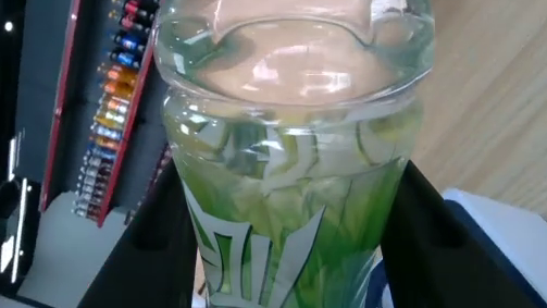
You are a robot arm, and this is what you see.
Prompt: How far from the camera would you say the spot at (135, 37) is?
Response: 63.5 inches.

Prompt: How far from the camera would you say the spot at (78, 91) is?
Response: 68.3 inches.

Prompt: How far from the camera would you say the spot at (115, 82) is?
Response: 67.5 inches.

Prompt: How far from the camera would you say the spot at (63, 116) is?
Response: 69.0 inches.

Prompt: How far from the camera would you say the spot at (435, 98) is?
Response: 12.7 inches.

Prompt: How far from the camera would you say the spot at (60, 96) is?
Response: 65.4 inches.

